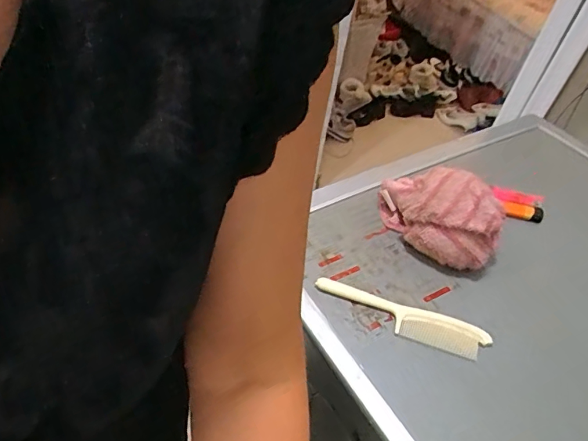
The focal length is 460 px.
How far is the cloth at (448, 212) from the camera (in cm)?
60.4
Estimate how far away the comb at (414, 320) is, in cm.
53.7
